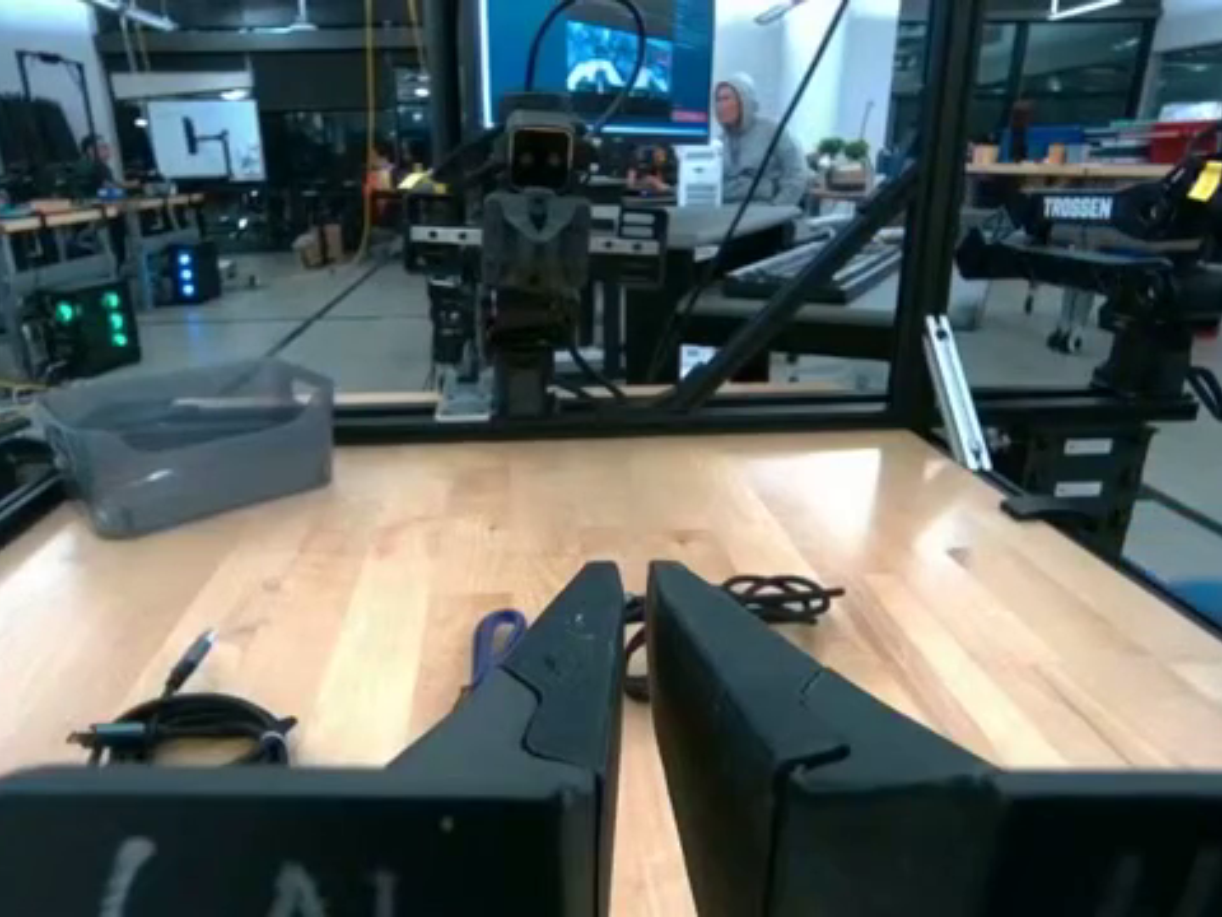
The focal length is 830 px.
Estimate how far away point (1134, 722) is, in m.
0.36
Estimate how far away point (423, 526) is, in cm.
58.3
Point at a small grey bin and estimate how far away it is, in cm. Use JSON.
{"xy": [184, 444], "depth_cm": 59.9}
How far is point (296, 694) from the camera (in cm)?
40.1
